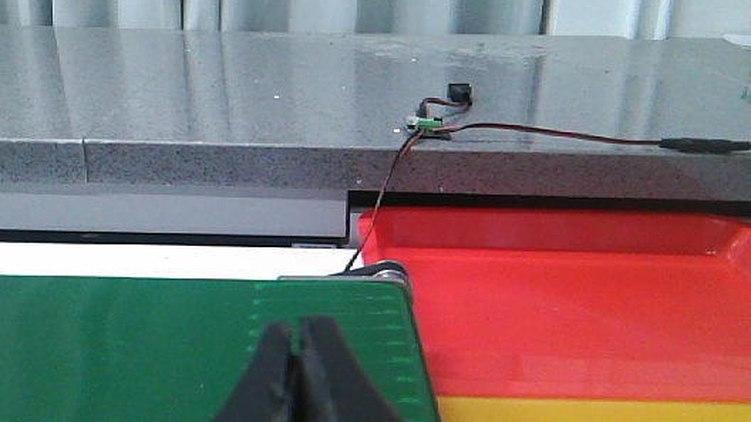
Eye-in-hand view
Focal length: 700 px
How far does the red tray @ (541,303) sit to either side of the jaws?
[1] right: 0.180 meters
[2] left: 0.180 meters
=> [1]
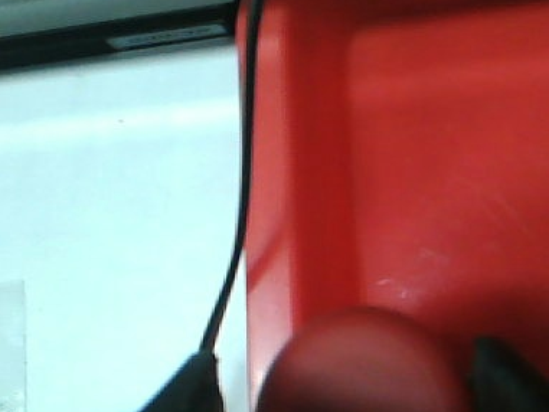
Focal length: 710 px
How far does the red tray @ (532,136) sit to either side of the jaws?
[1] left: 0.050 meters
[2] right: 0.050 meters
=> [2]
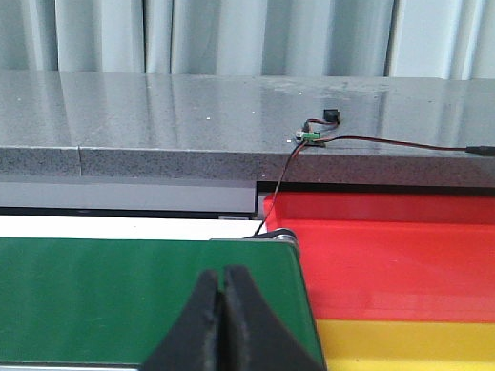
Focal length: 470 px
How far does the red tray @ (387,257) sit to either side of the jaws?
[1] right: 0.182 meters
[2] left: 0.182 meters
=> [1]
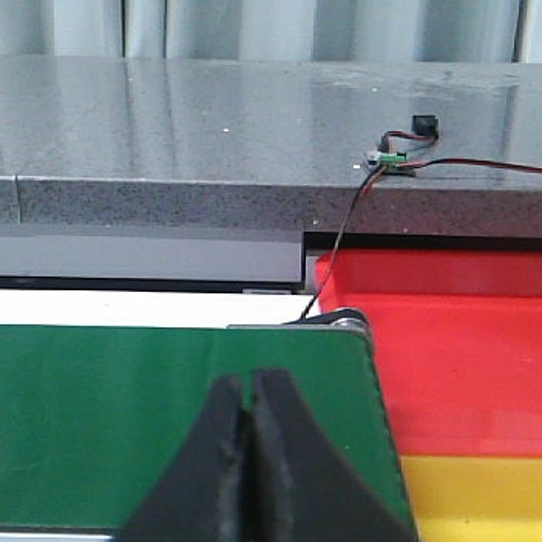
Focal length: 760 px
How far does the red tray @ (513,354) sit to either side of the jaws?
[1] right: 0.180 meters
[2] left: 0.180 meters
=> [1]
